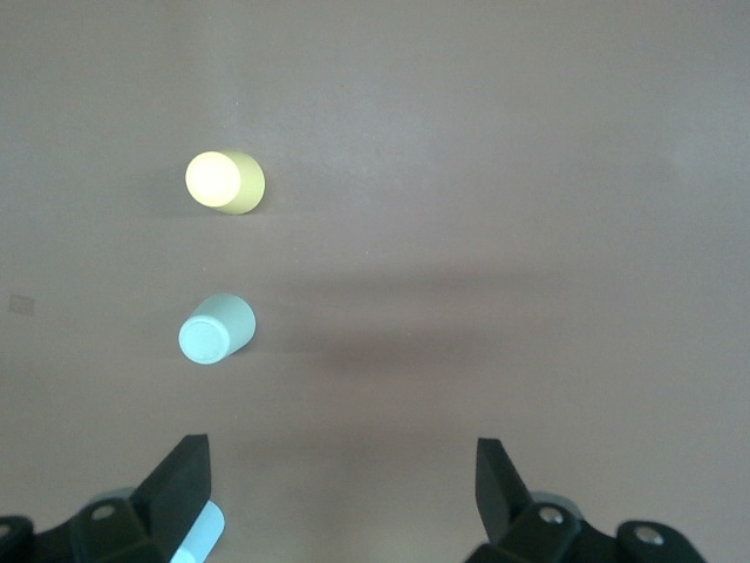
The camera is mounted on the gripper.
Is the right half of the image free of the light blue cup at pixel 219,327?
yes
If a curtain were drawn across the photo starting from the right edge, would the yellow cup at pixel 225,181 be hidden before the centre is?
no
